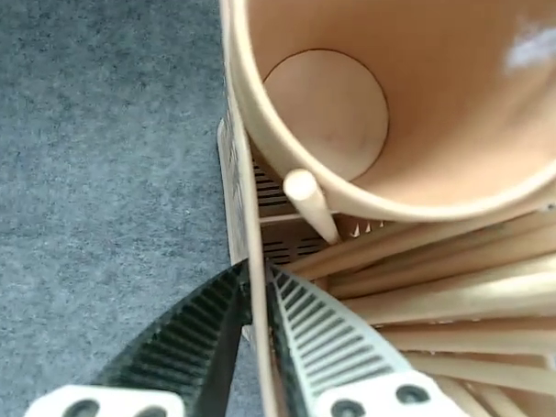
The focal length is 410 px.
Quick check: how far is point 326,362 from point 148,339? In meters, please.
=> 0.040 meters or so.
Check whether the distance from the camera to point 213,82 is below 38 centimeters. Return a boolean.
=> True
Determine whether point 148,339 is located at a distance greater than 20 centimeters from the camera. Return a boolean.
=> False
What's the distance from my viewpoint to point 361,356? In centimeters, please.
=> Close to 9.0 centimeters.
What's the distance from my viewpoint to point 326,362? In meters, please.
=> Approximately 0.090 meters.
